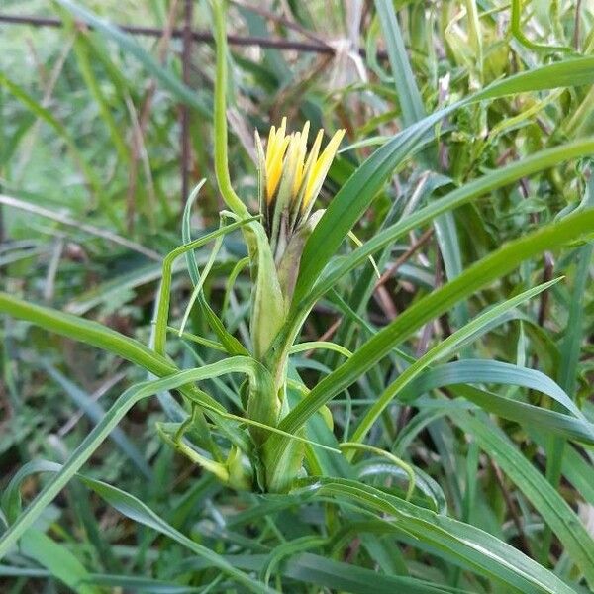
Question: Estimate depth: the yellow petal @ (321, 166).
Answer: around 27.4 cm

